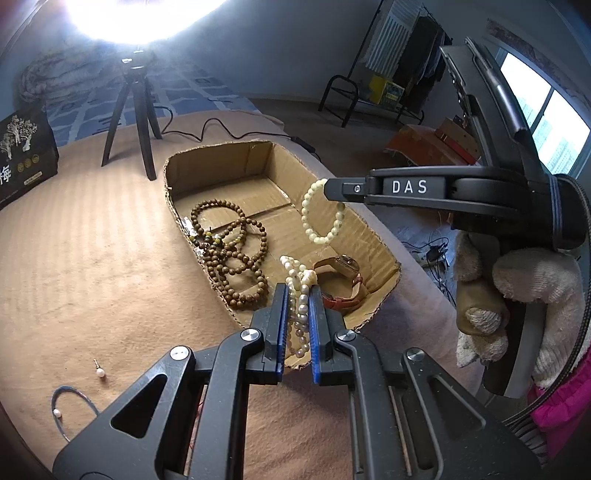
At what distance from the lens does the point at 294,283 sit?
0.119 m

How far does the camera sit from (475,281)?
9.6 centimetres

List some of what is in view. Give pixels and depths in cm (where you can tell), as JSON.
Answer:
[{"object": "pearl earring", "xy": [99, 371]}, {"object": "open cardboard box", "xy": [373, 236], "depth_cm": 25.0}, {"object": "white pearl strand", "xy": [299, 281]}, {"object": "ring-light tripod", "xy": [142, 115]}, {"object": "black printed box", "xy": [24, 159]}, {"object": "reddish-brown strap", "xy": [341, 281], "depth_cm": 26.1}]

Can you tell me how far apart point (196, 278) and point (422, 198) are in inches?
8.38

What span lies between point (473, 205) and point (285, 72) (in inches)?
77.61

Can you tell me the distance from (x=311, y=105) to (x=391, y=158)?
89.0 cm

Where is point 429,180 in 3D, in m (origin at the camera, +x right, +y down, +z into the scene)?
(0.056, -0.022, 0.082)

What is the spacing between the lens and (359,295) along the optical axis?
0.244 m

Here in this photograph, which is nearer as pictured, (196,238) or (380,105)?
(196,238)

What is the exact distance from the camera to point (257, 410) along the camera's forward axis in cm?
15.1

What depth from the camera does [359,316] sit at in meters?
0.192

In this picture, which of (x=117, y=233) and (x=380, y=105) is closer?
(x=117, y=233)

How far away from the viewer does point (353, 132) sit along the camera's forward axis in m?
1.628

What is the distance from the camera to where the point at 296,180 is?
0.311 meters

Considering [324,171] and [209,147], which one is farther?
[324,171]

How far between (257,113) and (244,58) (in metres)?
1.199

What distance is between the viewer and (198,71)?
0.846 meters

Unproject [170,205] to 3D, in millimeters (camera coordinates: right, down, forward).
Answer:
(-117, -26, 187)
